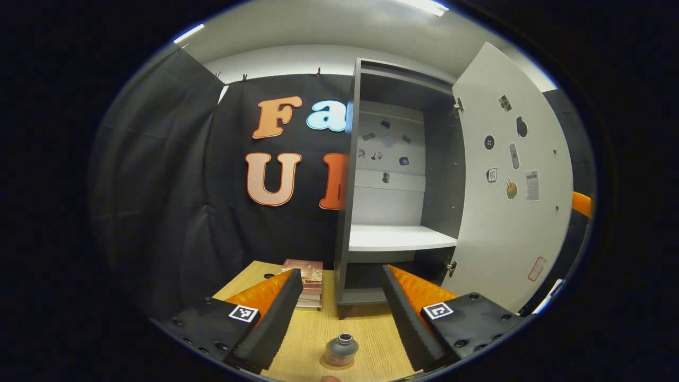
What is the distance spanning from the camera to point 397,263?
2.141 feet

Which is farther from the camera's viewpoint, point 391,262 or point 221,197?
point 221,197

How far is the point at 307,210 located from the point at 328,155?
33.4 cm

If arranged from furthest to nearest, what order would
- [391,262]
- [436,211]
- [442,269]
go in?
[391,262] → [436,211] → [442,269]

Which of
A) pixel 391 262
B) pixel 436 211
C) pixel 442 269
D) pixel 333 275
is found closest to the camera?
pixel 442 269

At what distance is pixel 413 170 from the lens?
69.2 cm

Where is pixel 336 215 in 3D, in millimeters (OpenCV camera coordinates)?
(-12, 123, 845)

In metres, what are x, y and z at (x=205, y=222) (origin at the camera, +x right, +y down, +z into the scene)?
(-0.752, 0.185, 0.727)

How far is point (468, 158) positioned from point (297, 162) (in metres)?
0.755

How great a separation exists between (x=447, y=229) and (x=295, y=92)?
113.3cm

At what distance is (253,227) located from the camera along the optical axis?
0.836 m

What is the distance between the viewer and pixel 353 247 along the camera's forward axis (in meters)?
0.387

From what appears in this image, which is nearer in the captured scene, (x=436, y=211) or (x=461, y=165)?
(x=461, y=165)

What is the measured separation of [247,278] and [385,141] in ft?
3.104

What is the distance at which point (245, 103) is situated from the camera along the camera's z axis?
2.662 ft

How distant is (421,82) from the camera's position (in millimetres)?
404

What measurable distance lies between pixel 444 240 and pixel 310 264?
540 millimetres

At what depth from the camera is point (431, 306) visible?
0.066 meters

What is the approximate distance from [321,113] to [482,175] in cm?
85.1

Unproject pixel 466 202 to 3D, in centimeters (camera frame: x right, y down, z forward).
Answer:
(38.6, 3.0, 40.6)

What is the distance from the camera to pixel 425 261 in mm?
571

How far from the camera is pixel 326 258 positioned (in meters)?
0.852

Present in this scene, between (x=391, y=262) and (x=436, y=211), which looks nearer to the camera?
(x=436, y=211)
